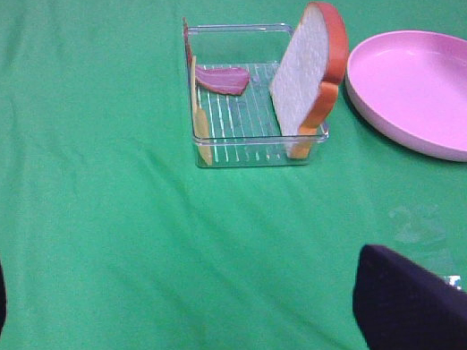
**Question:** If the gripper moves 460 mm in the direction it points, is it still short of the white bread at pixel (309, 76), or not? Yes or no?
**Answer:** No.

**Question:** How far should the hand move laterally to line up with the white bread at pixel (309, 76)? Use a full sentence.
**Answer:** Compared with the fingertips, the white bread at pixel (309, 76) sits off to the side by 128 mm to the right.

